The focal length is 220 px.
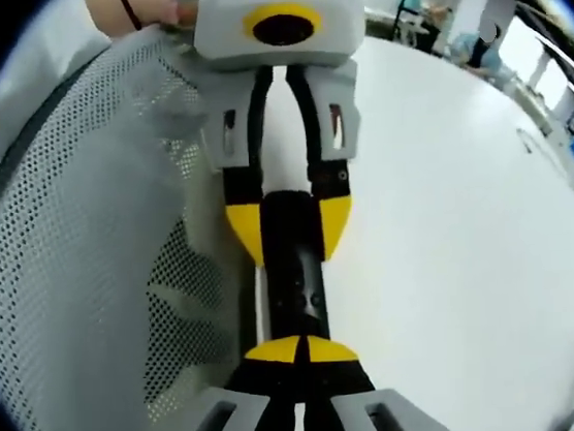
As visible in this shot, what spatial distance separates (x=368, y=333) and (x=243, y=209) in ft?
0.39

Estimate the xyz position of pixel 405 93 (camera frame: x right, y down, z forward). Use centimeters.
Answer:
(19.7, -21.5, 29.3)

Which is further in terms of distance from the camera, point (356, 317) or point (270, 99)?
point (270, 99)

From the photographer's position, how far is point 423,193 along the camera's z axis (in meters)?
0.19

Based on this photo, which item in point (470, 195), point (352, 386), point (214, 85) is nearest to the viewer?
point (352, 386)

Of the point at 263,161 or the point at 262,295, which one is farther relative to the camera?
the point at 263,161

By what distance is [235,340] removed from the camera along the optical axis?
0.14 metres

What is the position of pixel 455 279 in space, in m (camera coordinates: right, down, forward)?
(0.148, 0.054, 0.144)

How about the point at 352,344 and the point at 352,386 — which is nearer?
the point at 352,386

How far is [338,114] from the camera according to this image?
0.11 m

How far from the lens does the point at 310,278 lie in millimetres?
137

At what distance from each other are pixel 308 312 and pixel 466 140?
1.128 ft

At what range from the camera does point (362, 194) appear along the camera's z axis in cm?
18.6

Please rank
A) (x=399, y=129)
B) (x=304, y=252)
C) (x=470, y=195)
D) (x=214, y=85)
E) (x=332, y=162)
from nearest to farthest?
1. (x=214, y=85)
2. (x=332, y=162)
3. (x=304, y=252)
4. (x=470, y=195)
5. (x=399, y=129)

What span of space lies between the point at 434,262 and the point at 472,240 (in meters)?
0.06

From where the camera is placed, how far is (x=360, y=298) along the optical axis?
5.61 inches

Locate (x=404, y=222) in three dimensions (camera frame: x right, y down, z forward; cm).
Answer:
(10.2, 0.5, 17.2)

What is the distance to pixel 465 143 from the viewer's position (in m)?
0.24

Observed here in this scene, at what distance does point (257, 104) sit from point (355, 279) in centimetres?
13.5

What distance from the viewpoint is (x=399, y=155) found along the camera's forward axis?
0.697ft

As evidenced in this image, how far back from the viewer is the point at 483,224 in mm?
170

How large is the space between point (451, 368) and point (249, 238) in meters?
0.19

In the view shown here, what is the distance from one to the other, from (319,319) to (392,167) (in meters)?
0.17
